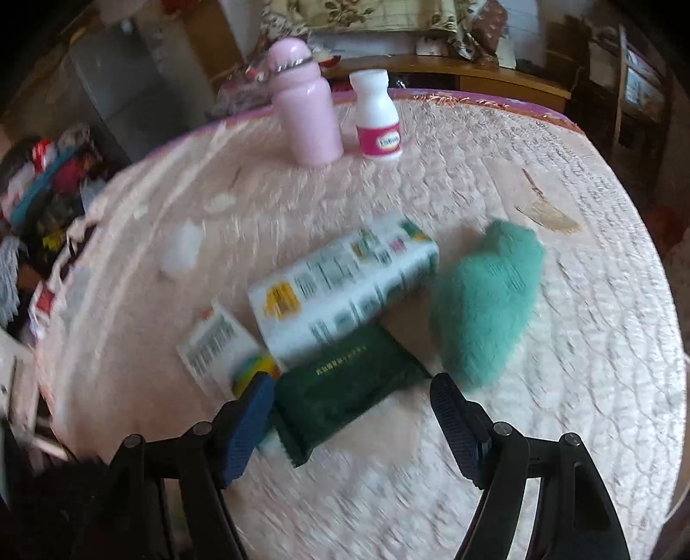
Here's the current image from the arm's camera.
Does the spot at column 553, row 173 lie beyond 0.1 m of the camera? Yes or no?
yes
Does the dark green packet at column 345, row 396 lie beyond 0.3 m of the camera? Yes or no?
no
Does the spot at column 196, row 354 lie beyond 0.07 m of the camera? Yes or no?
yes
Does the spot at column 562, row 315 lie beyond 0.067 m of the camera? Yes or no?
yes
Does the spot at column 387, row 350 lie beyond 0.074 m of the camera? Yes or no?
yes
Does the spot at column 370, row 508 lie beyond 0.07 m of the camera? Yes or no?
yes
Need depth of the spot at column 176, row 202 from the camera. I need it in meters.
0.348
